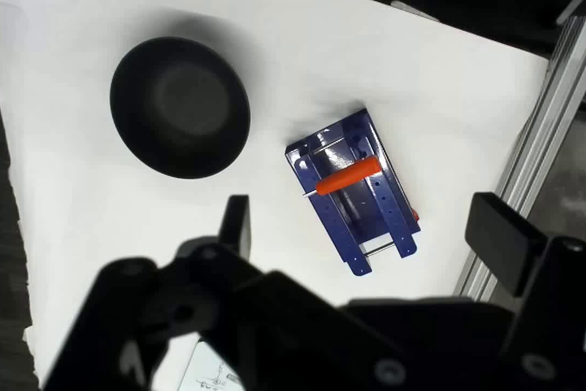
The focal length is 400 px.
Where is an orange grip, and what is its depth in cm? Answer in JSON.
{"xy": [348, 175], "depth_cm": 51.9}
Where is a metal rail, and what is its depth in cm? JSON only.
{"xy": [552, 114], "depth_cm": 53.0}
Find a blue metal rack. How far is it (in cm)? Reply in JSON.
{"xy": [330, 217], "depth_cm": 55.9}
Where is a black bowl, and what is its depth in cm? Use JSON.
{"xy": [184, 108], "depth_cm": 57.3}
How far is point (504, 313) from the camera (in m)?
0.079
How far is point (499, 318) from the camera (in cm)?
7.8
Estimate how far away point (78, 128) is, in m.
0.600
